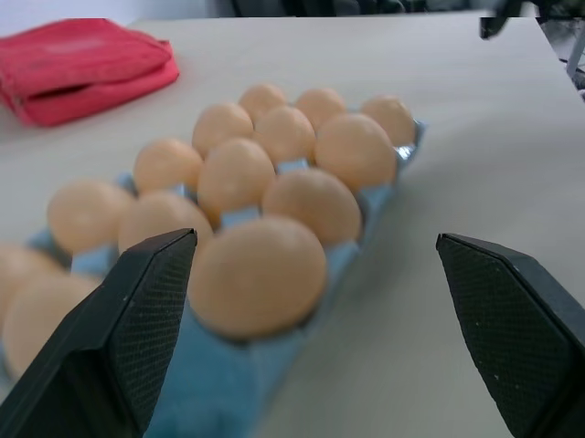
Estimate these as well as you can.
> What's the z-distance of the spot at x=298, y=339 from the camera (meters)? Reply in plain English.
The estimated depth of the spot at x=298, y=339 from the camera is 0.129 m.
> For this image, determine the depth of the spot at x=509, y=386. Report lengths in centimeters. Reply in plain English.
The range from the camera to the spot at x=509, y=386 is 7.0 cm.
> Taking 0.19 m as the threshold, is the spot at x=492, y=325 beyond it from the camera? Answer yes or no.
No.
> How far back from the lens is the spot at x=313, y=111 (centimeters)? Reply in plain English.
The spot at x=313, y=111 is at a depth of 26.6 cm.
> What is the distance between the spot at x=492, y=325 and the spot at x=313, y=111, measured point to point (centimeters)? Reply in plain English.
The real-world distance between the spot at x=492, y=325 and the spot at x=313, y=111 is approximately 21.7 cm.
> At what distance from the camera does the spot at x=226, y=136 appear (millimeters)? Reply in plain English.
The z-distance from the camera to the spot at x=226, y=136 is 231 mm.
